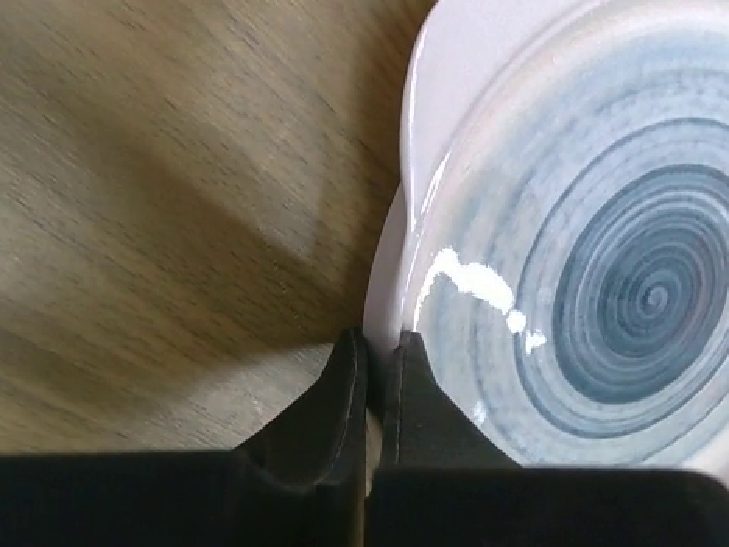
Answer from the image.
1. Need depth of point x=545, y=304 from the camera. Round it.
I'd say 16 centimetres.
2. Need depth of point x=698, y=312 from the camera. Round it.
I'd say 18 centimetres.
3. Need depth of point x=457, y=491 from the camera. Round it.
I'd say 3 centimetres.
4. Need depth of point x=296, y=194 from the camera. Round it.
I'd say 14 centimetres.
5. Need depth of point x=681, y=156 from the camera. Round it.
I'd say 16 centimetres.
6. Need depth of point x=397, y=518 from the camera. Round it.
I'd say 3 centimetres.
